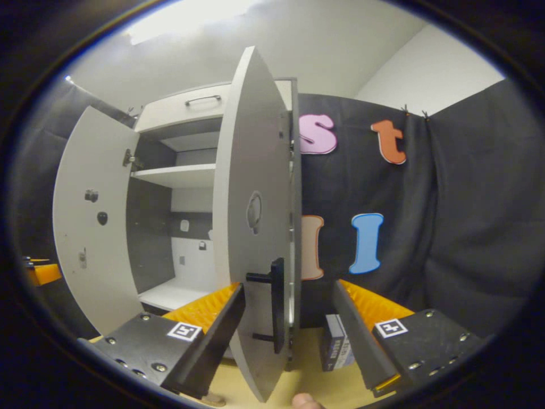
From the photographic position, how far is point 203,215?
0.719 meters

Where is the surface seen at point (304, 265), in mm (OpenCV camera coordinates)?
(130, 287, 705)

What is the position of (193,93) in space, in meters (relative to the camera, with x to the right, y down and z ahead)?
(-0.273, -0.421, 0.462)

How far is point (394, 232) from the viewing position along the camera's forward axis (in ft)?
2.201

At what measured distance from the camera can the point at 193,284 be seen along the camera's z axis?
672 millimetres

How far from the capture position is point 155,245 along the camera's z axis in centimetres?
59.0

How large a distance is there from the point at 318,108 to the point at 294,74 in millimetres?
1274

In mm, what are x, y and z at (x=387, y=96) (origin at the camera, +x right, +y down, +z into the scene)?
(997, -1115, 1112)

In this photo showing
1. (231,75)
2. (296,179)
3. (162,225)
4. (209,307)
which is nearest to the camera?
(209,307)

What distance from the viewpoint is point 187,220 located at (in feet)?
2.352

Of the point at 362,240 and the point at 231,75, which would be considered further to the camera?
the point at 231,75

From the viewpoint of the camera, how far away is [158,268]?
0.585 m

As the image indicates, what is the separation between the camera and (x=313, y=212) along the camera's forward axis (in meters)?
0.715

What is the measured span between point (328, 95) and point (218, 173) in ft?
3.226

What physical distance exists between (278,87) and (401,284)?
106.2cm

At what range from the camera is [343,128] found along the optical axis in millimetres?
743

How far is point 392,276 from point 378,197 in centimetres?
42.5

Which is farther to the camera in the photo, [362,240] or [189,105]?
[362,240]

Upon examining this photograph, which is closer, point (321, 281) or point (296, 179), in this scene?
point (296, 179)

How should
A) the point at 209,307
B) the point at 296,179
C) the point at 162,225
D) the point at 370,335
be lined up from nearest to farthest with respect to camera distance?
the point at 370,335, the point at 209,307, the point at 296,179, the point at 162,225

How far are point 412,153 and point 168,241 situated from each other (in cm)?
123.9

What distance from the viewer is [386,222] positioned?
682 millimetres

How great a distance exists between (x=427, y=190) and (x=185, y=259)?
3.847ft
